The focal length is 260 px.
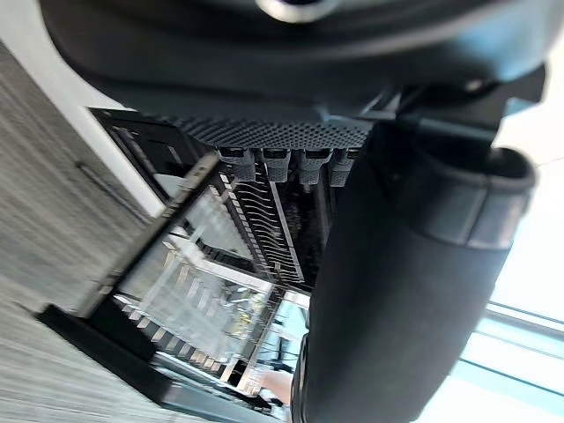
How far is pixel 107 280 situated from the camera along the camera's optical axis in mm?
310

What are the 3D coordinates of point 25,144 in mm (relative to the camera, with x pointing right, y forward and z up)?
(-560, 531, 165)

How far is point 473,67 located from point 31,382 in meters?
1.009

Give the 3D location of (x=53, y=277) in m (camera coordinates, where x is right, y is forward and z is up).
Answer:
(-0.603, 0.643, -0.133)

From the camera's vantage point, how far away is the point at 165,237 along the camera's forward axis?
0.347 meters

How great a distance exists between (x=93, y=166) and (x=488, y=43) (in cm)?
84.2

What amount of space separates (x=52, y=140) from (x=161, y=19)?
764 mm

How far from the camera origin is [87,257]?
0.709 m

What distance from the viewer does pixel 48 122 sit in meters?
0.558

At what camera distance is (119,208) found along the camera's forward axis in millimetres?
759

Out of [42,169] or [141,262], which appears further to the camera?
[42,169]

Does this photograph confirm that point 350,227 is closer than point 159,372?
Yes

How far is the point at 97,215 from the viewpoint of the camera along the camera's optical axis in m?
0.706

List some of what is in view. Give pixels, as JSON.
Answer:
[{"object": "rack", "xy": [203, 256]}]

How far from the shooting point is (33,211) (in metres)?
0.575

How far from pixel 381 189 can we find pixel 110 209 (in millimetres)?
874

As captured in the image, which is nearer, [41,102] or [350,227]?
[350,227]

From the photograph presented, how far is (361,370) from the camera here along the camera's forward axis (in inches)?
2.30
